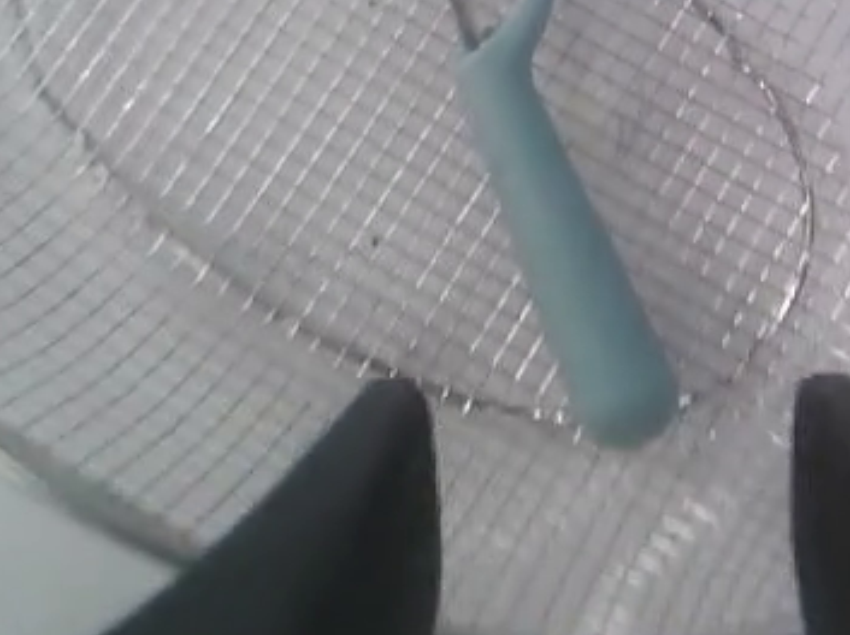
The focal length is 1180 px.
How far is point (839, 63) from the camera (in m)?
0.287
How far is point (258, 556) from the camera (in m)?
0.086
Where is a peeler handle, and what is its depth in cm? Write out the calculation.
Pixel: (595, 330)
Edge pixels: (481, 48), (644, 441)
Span in pixels = √((644 - 481)² + (441 - 48)²) = 425 px
Physical span ≈ 9.6 cm
Depth = focal length × physical span / span in pixels = 1180 × 9.6 / 425 = 26.7 cm
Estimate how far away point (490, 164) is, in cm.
27.4
